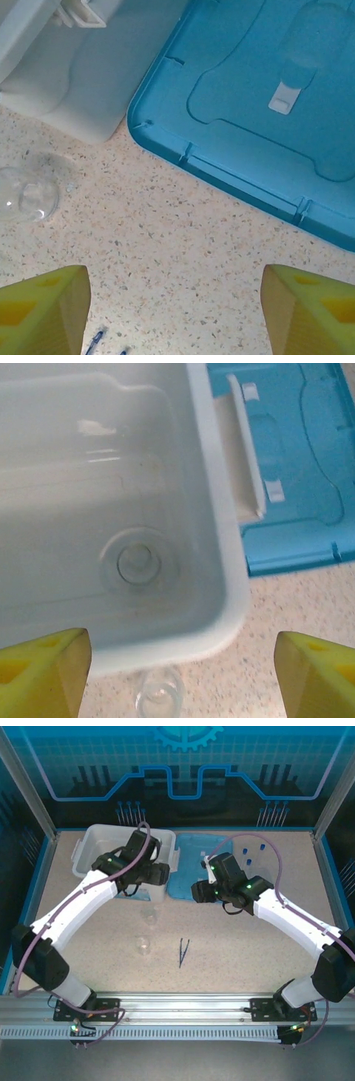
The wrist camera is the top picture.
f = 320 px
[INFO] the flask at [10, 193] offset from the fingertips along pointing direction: 0.15 m.
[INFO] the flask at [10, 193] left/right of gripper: Left.
